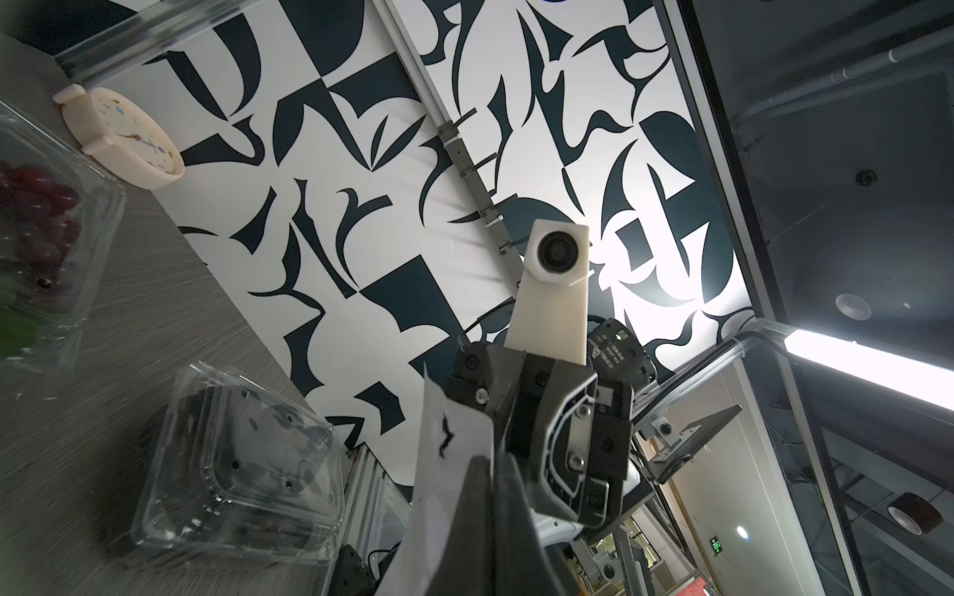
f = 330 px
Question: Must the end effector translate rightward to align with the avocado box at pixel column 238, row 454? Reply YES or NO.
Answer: NO.

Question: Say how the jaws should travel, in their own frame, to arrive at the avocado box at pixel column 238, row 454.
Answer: 22.1 cm to the left, 17.1 cm down, 14.0 cm forward.

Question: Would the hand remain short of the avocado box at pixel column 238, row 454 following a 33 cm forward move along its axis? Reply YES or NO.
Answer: NO.

